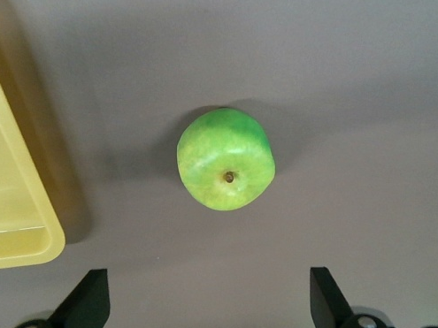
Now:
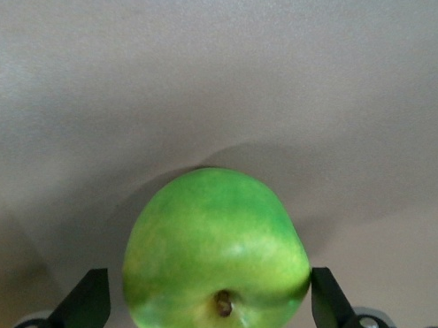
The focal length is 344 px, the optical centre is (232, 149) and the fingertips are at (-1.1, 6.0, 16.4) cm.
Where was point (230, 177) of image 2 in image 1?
[243, 115]
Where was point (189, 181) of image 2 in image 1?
[222, 113]
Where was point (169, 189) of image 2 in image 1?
[210, 115]
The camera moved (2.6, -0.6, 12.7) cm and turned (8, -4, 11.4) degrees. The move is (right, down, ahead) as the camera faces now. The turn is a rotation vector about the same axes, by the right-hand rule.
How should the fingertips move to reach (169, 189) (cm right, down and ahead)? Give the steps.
Same point in image 1: (210, 115)
Lens distortion: small
With the camera's turn undone = (210, 115) rotated by (-8, 4, -11.4) degrees = (232, 165)
Parallax in x = 232 - 169 = 63 px
Pixels from centre = 232 - 232 = 0 px
Depth = (focal length * move right - pixels from centre * move ahead) / parallax = (344 * 2.6 - 0 * 12.7) / 63 = (894.4 - 0) / 63 = 894.4 / 63 = 14.2 cm
Right of the camera = (x - centre x) * depth / focal length = (169 - 232) * 14.2 / 344 = -2.6 cm
Down from the camera = (y - centre y) * depth / focal length = (189 - 149) * 14.2 / 344 = 1.7 cm
From the fingertips = (right, down, depth) - fingertips = (-2.6, 1.7, 14.2) - (-1.1, 6.0, 16.4) = (-1.5, -4.3, -2.2) cm
Would the fingertips close on that exact spot? no
